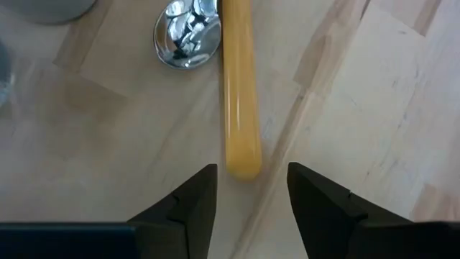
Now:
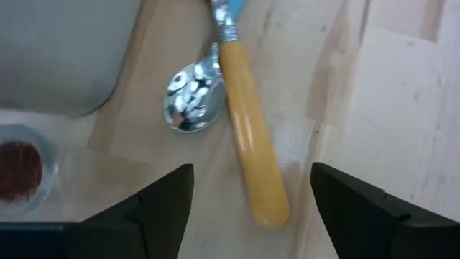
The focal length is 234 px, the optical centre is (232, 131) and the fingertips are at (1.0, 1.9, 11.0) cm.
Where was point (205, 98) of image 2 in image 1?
[201, 34]
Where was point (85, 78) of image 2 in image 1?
out of view
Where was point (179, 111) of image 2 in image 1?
[173, 40]
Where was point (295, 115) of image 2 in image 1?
[284, 76]
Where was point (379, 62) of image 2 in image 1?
[372, 43]
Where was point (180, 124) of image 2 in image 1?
[173, 52]
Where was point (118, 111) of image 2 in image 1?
[98, 29]
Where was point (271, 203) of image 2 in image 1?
[245, 159]
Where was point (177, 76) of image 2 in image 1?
[174, 4]
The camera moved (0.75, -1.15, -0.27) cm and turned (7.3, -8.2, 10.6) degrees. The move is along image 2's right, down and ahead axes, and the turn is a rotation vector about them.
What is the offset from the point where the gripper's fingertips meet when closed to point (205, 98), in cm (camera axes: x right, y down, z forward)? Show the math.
Match in image 1: (201, 34)
Lens distortion: small
Corrected for the turn = (201, 34) rotated by (-7.3, 8.2, -10.6) degrees = (221, 72)
Parallax in y = 72 - 98 = -26 px
Pixels from centre = 72 - 131 = -59 px
Depth = (focal length · move down - pixels from centre · move ahead) / parallax = (234 · (-1.15) - (-59) · (-0.27)) / (-26) = (-269.1 - 15.93) / (-26) = -285.03 / (-26) = 11.0 cm
Right of the camera = (x - centre x) · depth / focal length = (205 - 232) · 11.0 / 234 = -1.3 cm
Down from the camera = (y - centre y) · depth / focal length = (98 - 131) · 11.0 / 234 = -1.6 cm
From the fingertips = (right, down, depth) - fingertips = (-1.3, -1.6, 11.0) - (1.0, 1.9, 11.0) = (-2.3, -3.5, 0.0) cm
Is that point where the fingertips would close? no
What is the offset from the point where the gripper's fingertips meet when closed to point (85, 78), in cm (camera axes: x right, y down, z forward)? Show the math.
Match in image 1: out of view, so can't triangulate
Depth by eye ≈ 9.8 cm
Right of the camera = (x - centre x) · depth / focal length = (85 - 232) · 9.8 / 234 = -6.2 cm
Down from the camera = (y - centre y) · depth / focal length = (78 - 131) · 9.8 / 234 = -2.2 cm
From the fingertips = (right, down, depth) - fingertips = (-6.2, -2.2, 9.8) - (1.0, 1.9, 11.0) = (-7.2, -4.1, -1.2) cm
Is that point where the fingertips would close? no
